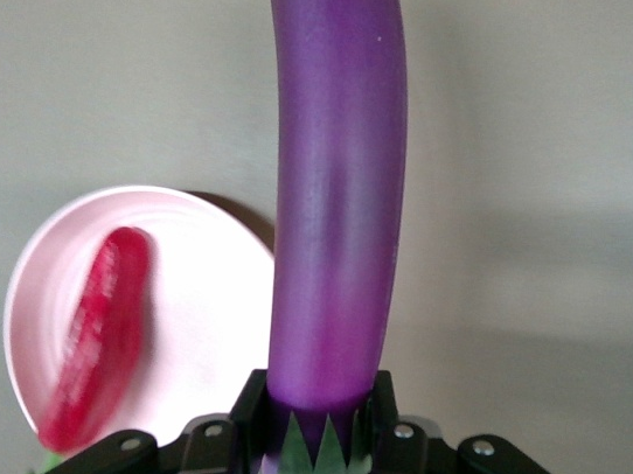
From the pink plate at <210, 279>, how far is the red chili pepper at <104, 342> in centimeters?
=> Measured in 3D, the distance from the pink plate at <210, 279> to the red chili pepper at <104, 342> is 6.7 cm.
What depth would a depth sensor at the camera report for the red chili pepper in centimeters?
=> From the viewpoint of this photo, the red chili pepper is 25.3 cm away.
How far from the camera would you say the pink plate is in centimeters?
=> The pink plate lies at roughly 27.5 cm from the camera.
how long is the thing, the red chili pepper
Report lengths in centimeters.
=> The overall length of the red chili pepper works out to 13.4 cm.
